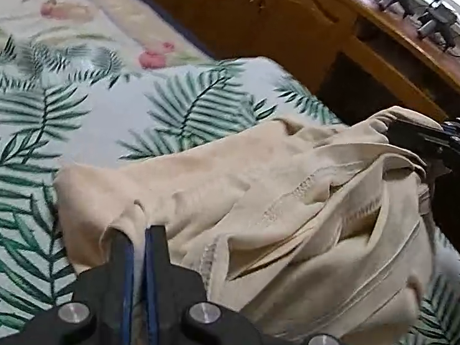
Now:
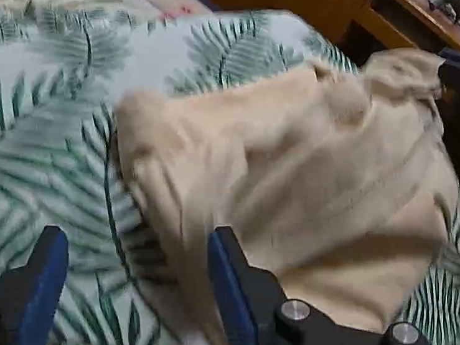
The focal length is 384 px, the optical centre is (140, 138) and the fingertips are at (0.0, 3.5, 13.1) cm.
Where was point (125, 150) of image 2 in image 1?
[68, 226]
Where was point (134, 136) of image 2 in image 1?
[76, 212]
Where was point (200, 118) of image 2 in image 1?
[154, 185]
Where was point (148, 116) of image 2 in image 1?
[91, 190]
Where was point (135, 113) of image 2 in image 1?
[77, 188]
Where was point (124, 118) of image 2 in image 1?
[66, 194]
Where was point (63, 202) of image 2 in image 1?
[7, 277]
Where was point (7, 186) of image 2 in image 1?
out of view
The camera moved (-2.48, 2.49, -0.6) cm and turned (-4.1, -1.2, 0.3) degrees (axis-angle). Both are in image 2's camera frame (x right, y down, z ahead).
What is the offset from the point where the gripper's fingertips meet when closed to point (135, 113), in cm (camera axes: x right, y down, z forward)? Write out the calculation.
In image 1: (77, 188)
Lens distortion: small
Without the rotation = (77, 188) rotated by (4.1, 1.2, -0.3) degrees = (86, 160)
Shift in x = 86 - 135 = -49 px
Pixels from centre = 86 - 140 = -54 px
Depth = (focal length · move right - pixels from centre · move ahead) / shift = (384 · (-2.48) - (-54) · (-0.6)) / (-49) = (-952.32 - 32.4) / (-49) = -984.72 / (-49) = 20.1 cm
Right of the camera = (x - centre x) · depth / focal length = (135 - 140) · 20.1 / 384 = -0.3 cm
Down from the camera = (y - centre y) · depth / focal length = (113 - 138) · 20.1 / 384 = -1.3 cm
From the fingertips = (right, down, depth) - fingertips = (-0.3, -1.3, 20.1) - (0.0, 3.5, 13.1) = (-0.3, -4.8, 7.0) cm
Would the fingertips close on that exact spot? no
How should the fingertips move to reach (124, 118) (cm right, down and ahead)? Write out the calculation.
In image 1: (66, 194)
Lens distortion: small
Without the rotation = (66, 194) rotated by (4.1, 1.2, -0.3) degrees = (75, 166)
Shift in x = 75 - 124 = -49 px
Pixels from centre = 75 - 140 = -65 px
Depth = (focal length · move right - pixels from centre · move ahead) / shift = (384 · (-2.48) - (-65) · (-0.6)) / (-49) = (-952.32 - 39) / (-49) = -991.32 / (-49) = 20.2 cm
Right of the camera = (x - centre x) · depth / focal length = (124 - 140) · 20.2 / 384 = -0.8 cm
Down from the camera = (y - centre y) · depth / focal length = (118 - 138) · 20.2 / 384 = -1.1 cm
From the fingertips = (right, down, depth) - fingertips = (-0.8, -1.1, 20.2) - (0.0, 3.5, 13.1) = (-0.8, -4.6, 7.1) cm
Would the fingertips close on that exact spot? no
